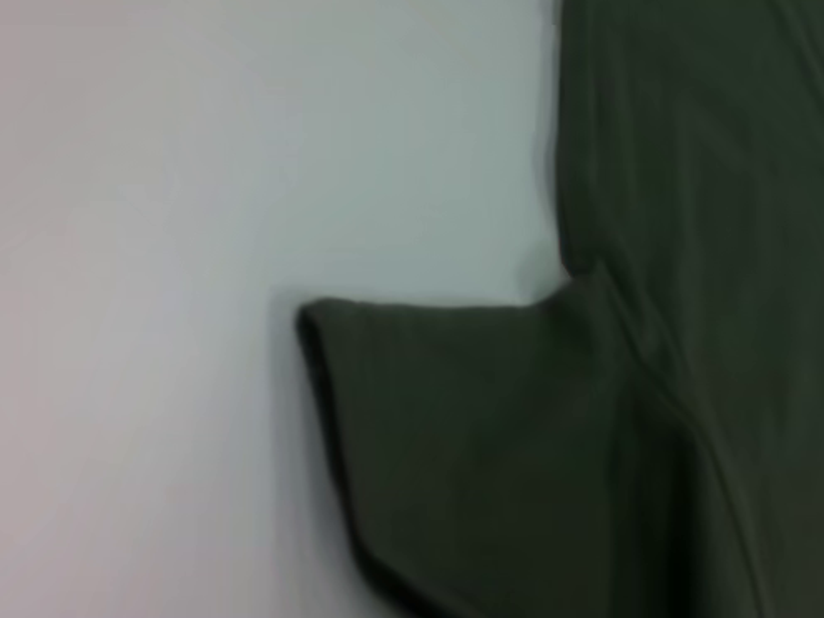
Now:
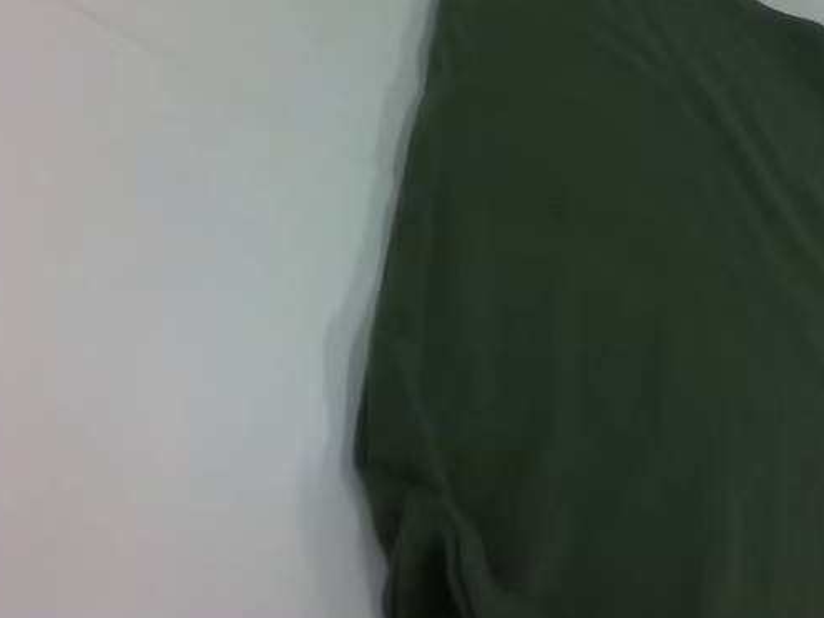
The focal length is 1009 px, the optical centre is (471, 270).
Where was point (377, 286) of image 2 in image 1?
[554, 111]
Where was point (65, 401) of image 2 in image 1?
[374, 156]
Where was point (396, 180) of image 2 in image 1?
[557, 28]
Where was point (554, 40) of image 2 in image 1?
out of view
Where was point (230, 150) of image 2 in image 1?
out of view
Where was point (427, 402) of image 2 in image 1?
[598, 205]
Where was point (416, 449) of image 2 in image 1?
[594, 237]
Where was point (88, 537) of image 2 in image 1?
[403, 253]
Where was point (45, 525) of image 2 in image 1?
[377, 240]
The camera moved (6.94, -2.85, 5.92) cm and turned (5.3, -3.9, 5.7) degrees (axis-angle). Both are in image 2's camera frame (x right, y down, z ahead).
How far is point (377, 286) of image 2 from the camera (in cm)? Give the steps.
In image 1: (554, 111)
Lens distortion: small
With the camera's turn undone = (554, 111) rotated by (-5.3, 3.9, -5.7) degrees = (611, 194)
Parallax in x = 611 - 377 = 234 px
Pixels from centre = 611 - 471 = 140 px
Depth = (focal length * move right - pixels from centre * move ahead) / parallax = (1009 * 6.94 - 140 * 5.92) / 234 = (7002.46 - 828.8) / 234 = 6173.66 / 234 = 26.4 cm
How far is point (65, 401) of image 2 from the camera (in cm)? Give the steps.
In image 1: (374, 156)
Lens distortion: small
With the camera's turn undone = (374, 156) rotated by (-5.3, 3.9, -5.7) degrees = (437, 257)
Parallax in x = 437 - 65 = 372 px
Pixels from centre = 437 - 471 = -34 px
Depth = (focal length * move right - pixels from centre * move ahead) / parallax = (1009 * 6.94 - (-34) * 5.92) / 372 = (7002.46 - (-201.28)) / 372 = 7203.74 / 372 = 19.4 cm
